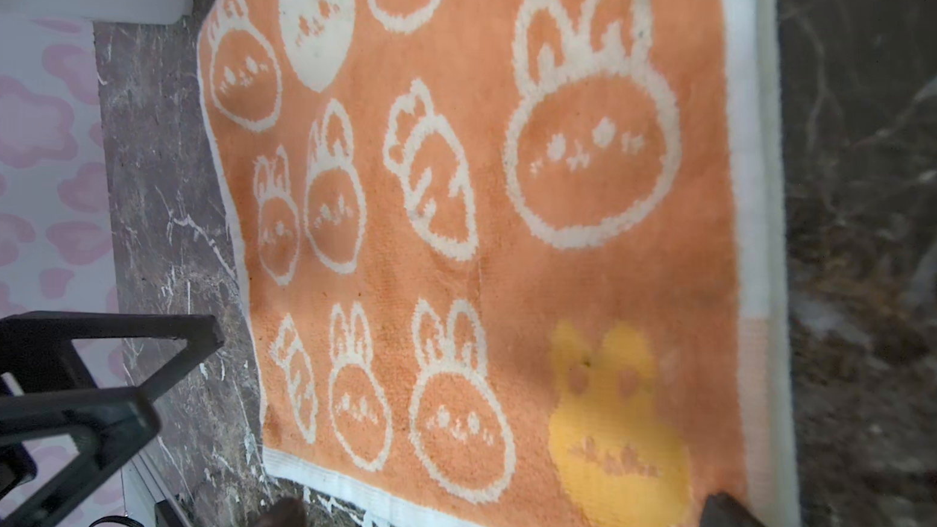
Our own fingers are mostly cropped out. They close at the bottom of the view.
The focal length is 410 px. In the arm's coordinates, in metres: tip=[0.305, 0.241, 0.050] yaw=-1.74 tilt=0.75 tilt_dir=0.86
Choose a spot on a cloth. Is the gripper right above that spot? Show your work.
Cloth: pixel (482, 96)
Spot straight below the gripper: (565, 460)
Error right in the picture: about -0.030 m
Error up in the picture: about 0.101 m
Picture right, in the arm's axes = (cos(yaw), sin(yaw)) = (cos(-1.74), sin(-1.74)) = (-0.168, -0.986)
Picture up, in the arm's axes = (-sin(yaw), cos(yaw)) = (0.986, -0.168)
Move = error right * picture right + error up * picture up = -0.030 * (-0.168, -0.986) + 0.101 * (0.986, -0.168) = (0.105, 0.013) m
Target = tip + move = (0.305, 0.241) + (0.105, 0.013) = (0.410, 0.254) m
Length of the move = sqrt(0.105^2 + 0.013^2) = 0.106 m
Lined up (within 0.02 m)? 0.106 >= 0.02, so no
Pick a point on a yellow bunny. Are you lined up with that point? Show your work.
Yellow bunny: pixel (619, 453)
Spot straight below the gripper: (565, 460)
Error right in the picture: about 0.016 m
Error up in the picture: about 0.007 m
Picture right, in the arm's axes = (cos(yaw), sin(yaw)) = (cos(-1.74), sin(-1.74)) = (-0.168, -0.986)
Picture up, in the arm's axes = (-sin(yaw), cos(yaw)) = (0.986, -0.168)
Move = error right * picture right + error up * picture up = 0.016 * (-0.168, -0.986) + 0.007 * (0.986, -0.168) = (0.004, -0.017) m
Target = tip + move = (0.305, 0.241) + (0.004, -0.017) = (0.309, 0.224) m
Length of the move = sqrt(0.004^2 + (-0.017)^2) = 0.017 m
Lined up (within 0.02 m)? 0.017 < 0.02, so yes
